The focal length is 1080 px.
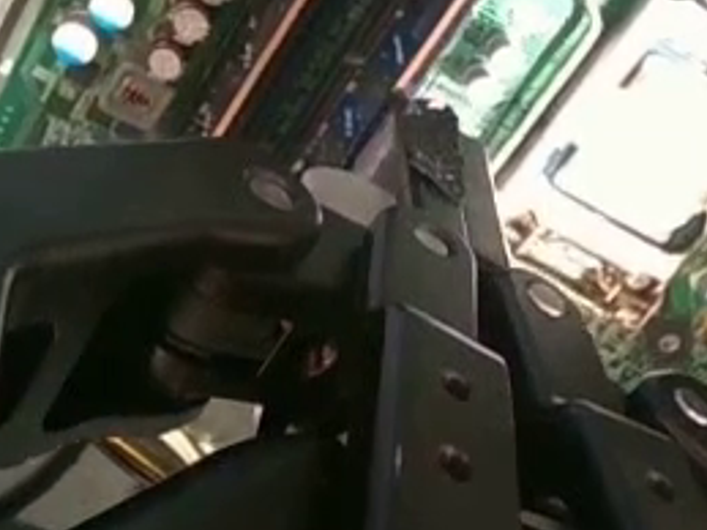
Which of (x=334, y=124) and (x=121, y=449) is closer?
(x=334, y=124)

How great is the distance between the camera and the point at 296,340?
0.113 m

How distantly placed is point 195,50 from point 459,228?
3.22 inches

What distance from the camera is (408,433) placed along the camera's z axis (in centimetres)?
8.4

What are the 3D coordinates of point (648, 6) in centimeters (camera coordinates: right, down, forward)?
(5.6, -4.9, 20.3)

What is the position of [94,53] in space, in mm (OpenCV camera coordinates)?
(-47, -39, 197)

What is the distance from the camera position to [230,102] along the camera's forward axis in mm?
180

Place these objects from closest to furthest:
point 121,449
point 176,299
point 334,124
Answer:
point 176,299, point 334,124, point 121,449

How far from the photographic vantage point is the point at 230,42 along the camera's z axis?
0.195m

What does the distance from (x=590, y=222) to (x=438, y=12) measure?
7.1 centimetres

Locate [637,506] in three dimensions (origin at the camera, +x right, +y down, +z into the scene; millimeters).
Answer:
(23, 20, 87)

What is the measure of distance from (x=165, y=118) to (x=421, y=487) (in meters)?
0.141

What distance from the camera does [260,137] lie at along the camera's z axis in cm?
21.2

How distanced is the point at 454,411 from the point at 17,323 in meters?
0.036

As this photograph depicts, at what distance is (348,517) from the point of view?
78 mm

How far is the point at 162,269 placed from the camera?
9.9cm

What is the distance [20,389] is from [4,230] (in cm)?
1.5

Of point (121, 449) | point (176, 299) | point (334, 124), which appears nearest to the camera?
point (176, 299)

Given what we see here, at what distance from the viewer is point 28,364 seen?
0.093m

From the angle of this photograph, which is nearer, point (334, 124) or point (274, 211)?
point (274, 211)

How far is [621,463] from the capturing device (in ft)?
0.304
